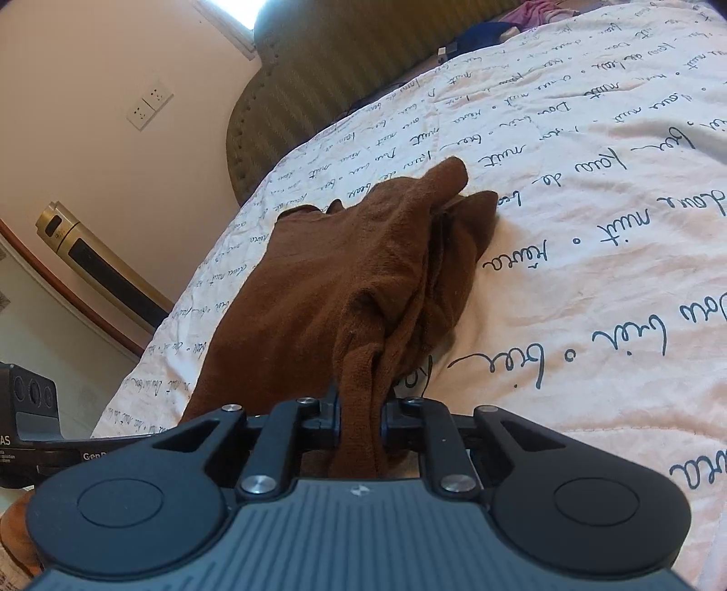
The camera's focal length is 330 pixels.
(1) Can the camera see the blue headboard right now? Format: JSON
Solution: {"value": false}
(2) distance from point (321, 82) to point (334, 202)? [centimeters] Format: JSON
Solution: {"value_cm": 91.3}
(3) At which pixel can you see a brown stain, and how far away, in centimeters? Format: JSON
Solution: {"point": null, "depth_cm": null}
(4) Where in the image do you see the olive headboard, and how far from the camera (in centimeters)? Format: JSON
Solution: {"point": [327, 55], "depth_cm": 96.7}
